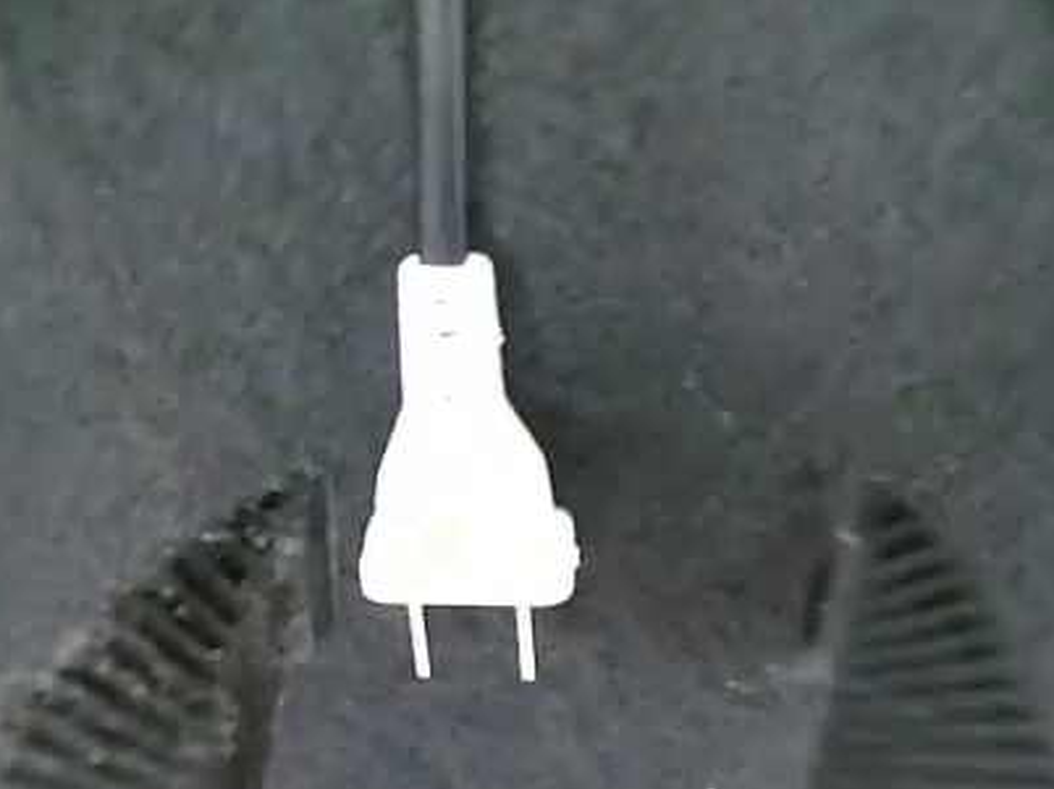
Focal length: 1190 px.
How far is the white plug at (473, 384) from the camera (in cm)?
12.6
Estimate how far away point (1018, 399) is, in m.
0.126
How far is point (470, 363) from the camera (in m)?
0.121
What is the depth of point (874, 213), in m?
0.117
